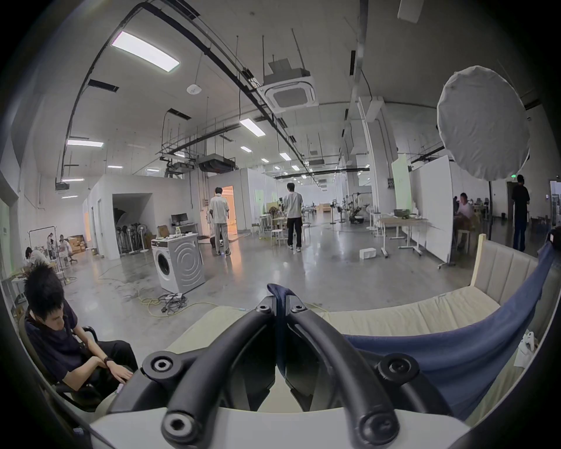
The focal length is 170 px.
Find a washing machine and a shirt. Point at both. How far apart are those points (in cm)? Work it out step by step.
Washing machine: pixel (180, 269), depth ≈ 206.7 cm
Shirt: pixel (293, 201), depth ≈ 403.8 cm
Difference in the image plane ≈ 212.8 cm
Depth difference = 403.8 − 206.7 = 197.1 cm
Straight-line distance = √(difference in the image plane² + depth difference²) = √(212.8² + 197.1²) = 290.1 cm
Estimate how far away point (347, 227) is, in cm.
631.3
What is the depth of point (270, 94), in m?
2.497
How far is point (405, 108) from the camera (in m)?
4.379
